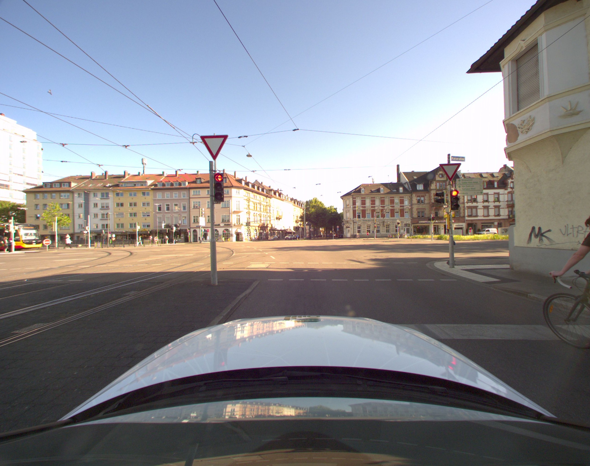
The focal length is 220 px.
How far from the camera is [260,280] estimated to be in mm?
6957

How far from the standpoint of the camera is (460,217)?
5700 cm

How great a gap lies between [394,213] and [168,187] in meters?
59.6

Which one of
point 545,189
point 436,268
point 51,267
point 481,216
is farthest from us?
point 481,216

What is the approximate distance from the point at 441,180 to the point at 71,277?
2658 inches

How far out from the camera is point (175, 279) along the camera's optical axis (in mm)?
7343

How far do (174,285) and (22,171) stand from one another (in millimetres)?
120248

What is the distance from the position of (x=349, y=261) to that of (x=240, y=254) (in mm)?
7788

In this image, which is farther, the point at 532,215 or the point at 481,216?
the point at 481,216

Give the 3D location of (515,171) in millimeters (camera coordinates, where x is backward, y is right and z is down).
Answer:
(-7479, 7321, -2004)

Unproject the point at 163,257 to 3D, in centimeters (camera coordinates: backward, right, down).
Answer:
(-1406, -865, 165)

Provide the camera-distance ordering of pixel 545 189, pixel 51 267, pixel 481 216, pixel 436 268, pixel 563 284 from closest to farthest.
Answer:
pixel 563 284 → pixel 545 189 → pixel 436 268 → pixel 51 267 → pixel 481 216

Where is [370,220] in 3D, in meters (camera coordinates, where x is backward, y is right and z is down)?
(-57.17, 18.35, -2.81)

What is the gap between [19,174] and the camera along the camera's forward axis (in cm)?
7714

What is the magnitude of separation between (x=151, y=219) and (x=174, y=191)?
934 centimetres

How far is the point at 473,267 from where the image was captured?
853 centimetres

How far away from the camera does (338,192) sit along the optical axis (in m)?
22.8

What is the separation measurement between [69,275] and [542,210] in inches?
645

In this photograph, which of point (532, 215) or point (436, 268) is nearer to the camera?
point (532, 215)

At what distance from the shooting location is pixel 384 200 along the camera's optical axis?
188ft

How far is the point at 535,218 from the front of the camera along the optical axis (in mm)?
6892

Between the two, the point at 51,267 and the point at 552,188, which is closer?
the point at 552,188

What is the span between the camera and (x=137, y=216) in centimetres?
5846
